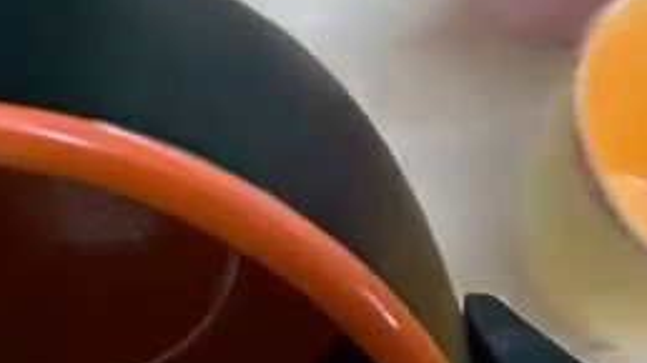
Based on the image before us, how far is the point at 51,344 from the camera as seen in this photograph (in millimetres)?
148

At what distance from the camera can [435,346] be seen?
7.0cm

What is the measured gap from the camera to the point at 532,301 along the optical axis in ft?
0.969

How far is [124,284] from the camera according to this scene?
14.8 cm

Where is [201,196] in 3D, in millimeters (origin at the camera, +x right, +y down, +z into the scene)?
(-9, 1, 65)

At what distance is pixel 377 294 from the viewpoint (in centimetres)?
6.8

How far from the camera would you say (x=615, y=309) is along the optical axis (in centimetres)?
23.9

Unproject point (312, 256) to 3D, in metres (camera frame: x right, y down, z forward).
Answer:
(-0.001, 0.006, 0.067)

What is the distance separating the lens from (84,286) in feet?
0.482

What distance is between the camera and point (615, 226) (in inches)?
8.10

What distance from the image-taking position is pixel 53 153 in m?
0.063
